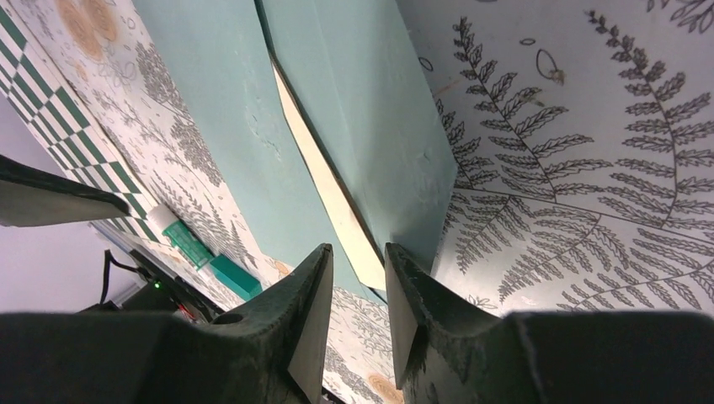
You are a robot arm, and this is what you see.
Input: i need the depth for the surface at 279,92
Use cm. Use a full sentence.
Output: Along the camera's viewing axis, the surface at 279,92 is 14.8 cm out.
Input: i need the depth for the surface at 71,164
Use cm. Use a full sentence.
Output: Along the camera's viewing axis, the surface at 71,164 is 49.0 cm out.
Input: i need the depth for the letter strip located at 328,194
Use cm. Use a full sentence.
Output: Along the camera's viewing axis, the letter strip located at 328,194 is 16.8 cm out.
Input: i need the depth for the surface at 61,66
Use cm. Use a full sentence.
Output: Along the camera's viewing axis, the surface at 61,66 is 28.4 cm out.
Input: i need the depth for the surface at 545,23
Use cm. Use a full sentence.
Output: Along the camera's viewing axis, the surface at 545,23 is 8.0 cm out.
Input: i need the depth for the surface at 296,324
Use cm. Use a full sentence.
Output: Along the camera's viewing axis, the surface at 296,324 is 7.5 cm out.
